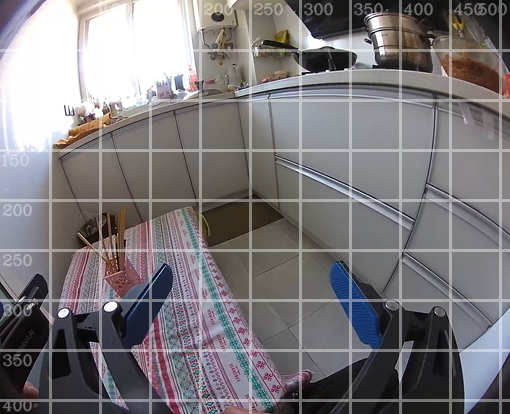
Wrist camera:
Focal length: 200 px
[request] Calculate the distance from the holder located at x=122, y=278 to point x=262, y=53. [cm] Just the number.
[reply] 159.3
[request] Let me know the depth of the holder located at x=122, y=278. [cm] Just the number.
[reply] 39.4
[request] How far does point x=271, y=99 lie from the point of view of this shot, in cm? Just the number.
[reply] 79.1
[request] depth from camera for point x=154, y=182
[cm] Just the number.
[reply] 110.3
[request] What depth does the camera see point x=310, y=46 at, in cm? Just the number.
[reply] 96.4
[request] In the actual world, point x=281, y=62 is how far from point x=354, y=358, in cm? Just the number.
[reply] 191.4
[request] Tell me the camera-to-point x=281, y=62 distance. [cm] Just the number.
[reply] 127.1
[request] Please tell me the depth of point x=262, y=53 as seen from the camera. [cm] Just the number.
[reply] 113.2
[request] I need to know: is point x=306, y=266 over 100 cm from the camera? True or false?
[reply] False.
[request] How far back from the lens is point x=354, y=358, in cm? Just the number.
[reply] 44.9
